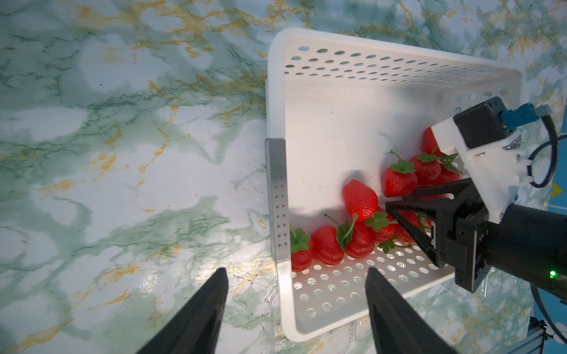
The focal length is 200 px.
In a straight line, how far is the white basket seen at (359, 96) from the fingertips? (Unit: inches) 8.4
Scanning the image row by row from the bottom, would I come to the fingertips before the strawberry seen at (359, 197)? yes
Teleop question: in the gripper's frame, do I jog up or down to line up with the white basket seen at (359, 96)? up
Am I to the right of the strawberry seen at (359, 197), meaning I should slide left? no
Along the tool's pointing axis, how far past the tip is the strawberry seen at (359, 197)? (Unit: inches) 5.1
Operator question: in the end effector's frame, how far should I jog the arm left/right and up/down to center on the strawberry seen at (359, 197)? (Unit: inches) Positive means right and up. [3.1, -1.8]
